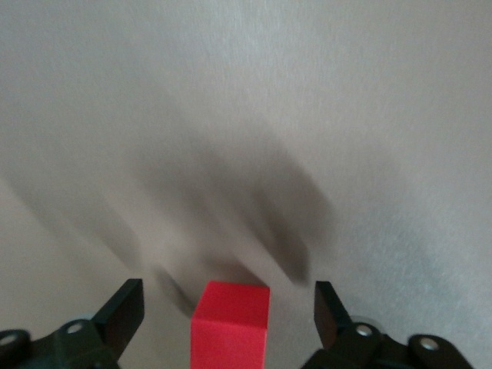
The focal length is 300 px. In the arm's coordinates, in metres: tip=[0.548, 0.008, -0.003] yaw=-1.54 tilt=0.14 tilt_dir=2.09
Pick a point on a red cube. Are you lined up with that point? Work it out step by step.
Red cube: at (231, 323)
Going straight down, the gripper lands at: (229, 300)
Error right in the picture ~ 0.009 m
Error up in the picture ~ 0.015 m, after correcting for the viewing angle (in raw pixels, the point is below the landing spot)
Picture right, in the arm's axes = (cos(yaw), sin(yaw)) = (cos(-1.54), sin(-1.54)) = (0.031, -1.000)
Picture up, in the arm's axes = (-sin(yaw), cos(yaw)) = (1.000, 0.031)
Move = error right * picture right + error up * picture up = 0.009 * (0.031, -1.000) + 0.015 * (1.000, 0.031) = (0.015, -0.009) m
Goal = tip + move = (0.548, 0.008) + (0.015, -0.009) = (0.563, -0.001) m
Distance to move = sqrt(0.015**2 + (-0.009)**2) = 0.017 m
Lined up (within 0.02 m)? 0.017 < 0.02, so yes
